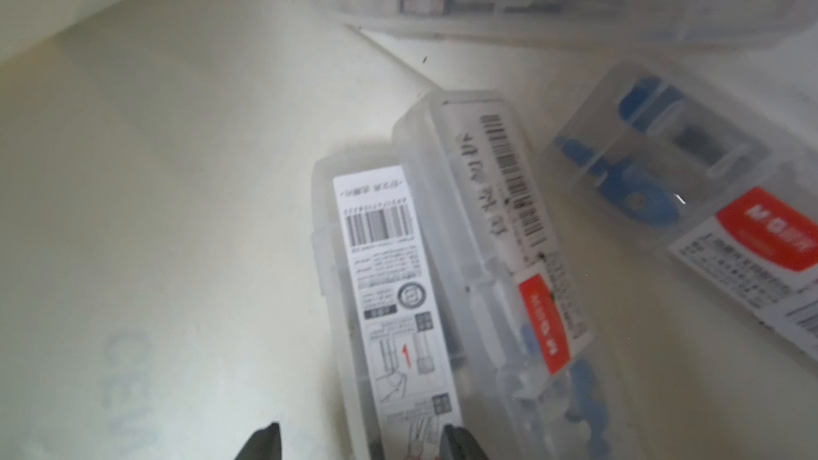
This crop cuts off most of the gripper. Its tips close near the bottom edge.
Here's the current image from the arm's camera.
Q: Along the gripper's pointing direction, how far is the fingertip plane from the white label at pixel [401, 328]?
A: 30 mm
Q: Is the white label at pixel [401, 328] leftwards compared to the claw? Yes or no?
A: no
